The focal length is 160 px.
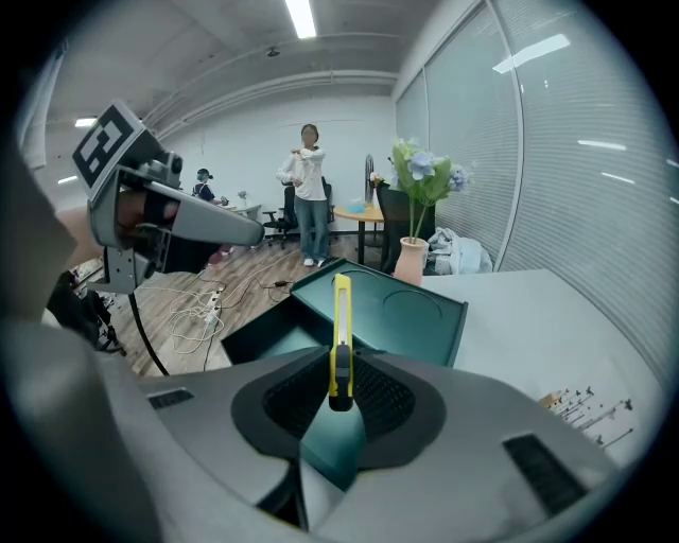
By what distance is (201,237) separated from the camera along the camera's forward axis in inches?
4.11

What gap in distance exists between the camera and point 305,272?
202.2 cm

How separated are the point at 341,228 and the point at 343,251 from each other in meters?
0.890

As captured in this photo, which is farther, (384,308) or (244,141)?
(244,141)

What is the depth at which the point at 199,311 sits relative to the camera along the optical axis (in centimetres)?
134.3

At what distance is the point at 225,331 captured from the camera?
1153 mm

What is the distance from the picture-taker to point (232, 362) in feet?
0.527

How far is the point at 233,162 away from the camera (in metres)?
2.536

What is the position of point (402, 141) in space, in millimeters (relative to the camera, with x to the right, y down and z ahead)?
(97, -192, 197)

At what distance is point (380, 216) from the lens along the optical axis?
1.215m

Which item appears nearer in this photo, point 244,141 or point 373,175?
point 373,175

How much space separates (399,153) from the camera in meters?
0.210

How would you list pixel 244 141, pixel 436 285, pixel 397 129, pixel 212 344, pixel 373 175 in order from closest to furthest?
pixel 436 285 < pixel 212 344 < pixel 373 175 < pixel 397 129 < pixel 244 141

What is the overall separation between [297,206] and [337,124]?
1897mm

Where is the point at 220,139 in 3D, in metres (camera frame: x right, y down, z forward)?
(-2.452, -2.637, 2.281)

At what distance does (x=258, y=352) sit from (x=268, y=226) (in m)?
2.945

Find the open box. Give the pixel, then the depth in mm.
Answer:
[278, 330], 250 mm

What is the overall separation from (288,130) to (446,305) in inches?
136.58

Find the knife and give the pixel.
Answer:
[340,339]
